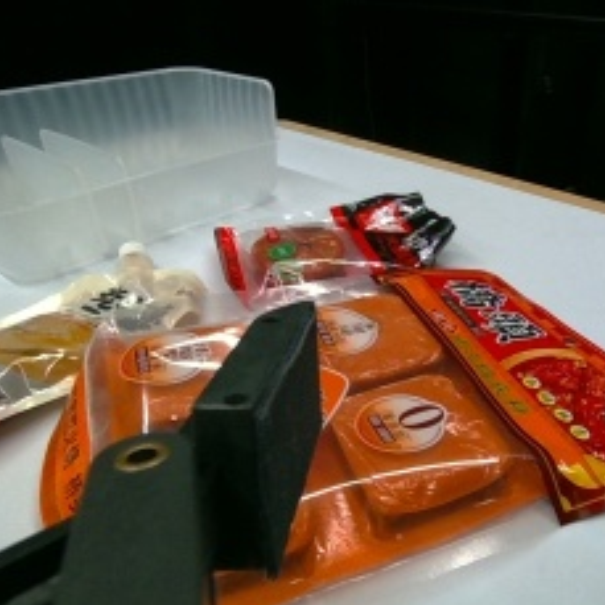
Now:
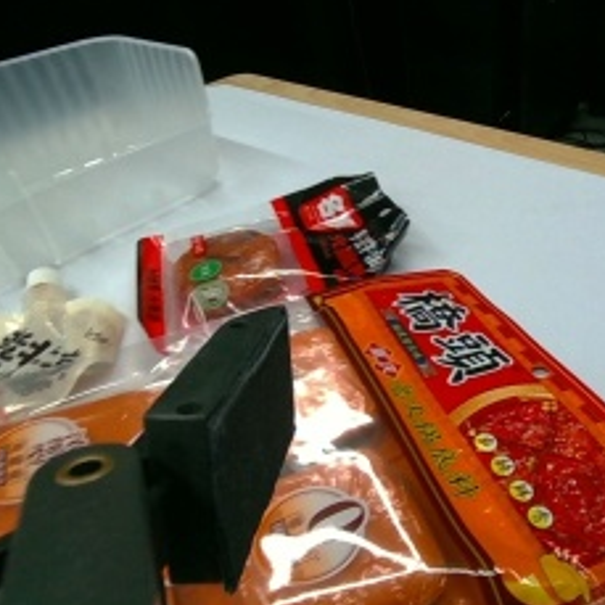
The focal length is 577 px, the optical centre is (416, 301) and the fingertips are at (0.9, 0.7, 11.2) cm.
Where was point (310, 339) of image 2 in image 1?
[381, 301]
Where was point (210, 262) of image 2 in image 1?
[284, 246]
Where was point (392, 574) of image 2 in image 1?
[471, 454]
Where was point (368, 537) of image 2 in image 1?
[448, 429]
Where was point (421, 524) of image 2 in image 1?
[490, 424]
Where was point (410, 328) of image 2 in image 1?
[461, 304]
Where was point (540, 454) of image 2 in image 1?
[575, 393]
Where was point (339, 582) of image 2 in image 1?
[431, 459]
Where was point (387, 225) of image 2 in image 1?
[434, 232]
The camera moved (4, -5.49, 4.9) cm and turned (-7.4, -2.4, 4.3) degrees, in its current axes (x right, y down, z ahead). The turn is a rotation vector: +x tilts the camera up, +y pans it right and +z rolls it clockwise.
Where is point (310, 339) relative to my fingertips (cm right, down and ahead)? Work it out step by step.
Same point in image 1: (381, 301)
Lens distortion: small
With the camera's turn undone = (381, 301) rotated by (7.4, 2.4, -4.3) degrees = (402, 228)
Shift in y = 228 − 339 = -111 px
Pixels from centre = 228 − 301 = -73 px
Depth = (focal length × move down − pixels from centre × move ahead) / shift = (577 × (-5.49) − (-73) × 4.9) / (-111) = (-3167.73 − (-357.7)) / (-111) = -2810.03 / (-111) = 25.3 cm
Right of the camera = (x − centre x) × depth / focal length = (310 − 416) × 25.3 / 577 = -4.6 cm
Down from the camera = (y − centre y) × depth / focal length = (339 − 301) × 25.3 / 577 = 1.7 cm
From the fingertips = (right, down, depth) − fingertips = (-4.6, 1.7, 25.3) − (0.9, 0.7, 11.2) = (-5.5, 1.0, 14.1) cm
Between the fingers? no
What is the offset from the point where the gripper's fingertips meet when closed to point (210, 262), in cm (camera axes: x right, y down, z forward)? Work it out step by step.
Same point in image 1: (284, 246)
Lens distortion: small
With the camera's turn undone = (284, 246) rotated by (7.4, 2.4, -4.3) degrees = (300, 180)
Shift in x = 300 − 210 = 90 px
Pixels from centre = 300 − 416 = -116 px
Depth = (focal length × move right − pixels from centre × move ahead) / shift = (577 × 4 − (-116) × 4.9) / 90 = (2308 − (-568.4)) / 90 = 2876.4 / 90 = 32.0 cm
Right of the camera = (x − centre x) × depth / focal length = (210 − 416) × 32.0 / 577 = -11.4 cm
Down from the camera = (y − centre y) × depth / focal length = (262 − 301) × 32.0 / 577 = -2.2 cm
From the fingertips = (right, down, depth) − fingertips = (-11.4, -2.2, 32.0) − (0.9, 0.7, 11.2) = (-12.3, -2.9, 20.8) cm
Between the fingers? no
